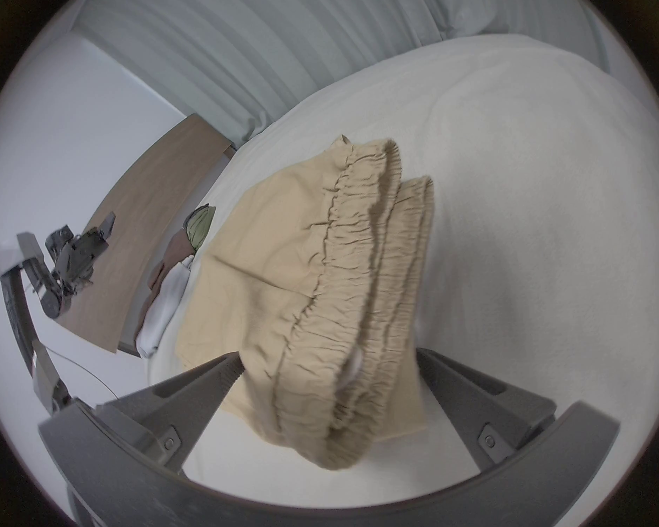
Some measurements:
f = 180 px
What is the depth value of the spot at pixel (x=454, y=304)?
a. 22.3cm
b. 7.5cm
c. 15.5cm
d. 10.8cm
b
Tell me how far into the scene the spot at pixel (x=445, y=113) sits, measured from the camera.
a. 7.6cm
b. 13.0cm
b
how far away is the spot at pixel (x=372, y=331) from the camera in this shot
a. 14.9cm
b. 7.6cm
c. 29.4cm
d. 3.8cm
b
